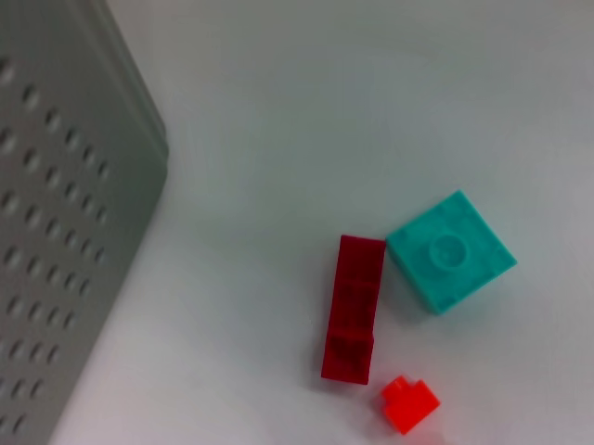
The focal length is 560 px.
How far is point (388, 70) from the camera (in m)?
0.23
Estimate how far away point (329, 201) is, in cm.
21.2
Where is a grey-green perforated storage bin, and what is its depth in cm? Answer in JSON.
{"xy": [65, 232], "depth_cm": 14.7}
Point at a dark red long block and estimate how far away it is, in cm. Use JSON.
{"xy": [354, 311], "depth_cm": 19.4}
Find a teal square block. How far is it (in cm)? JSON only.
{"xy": [450, 252], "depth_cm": 19.5}
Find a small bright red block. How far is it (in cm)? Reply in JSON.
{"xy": [408, 404], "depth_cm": 18.0}
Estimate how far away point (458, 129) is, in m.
0.22
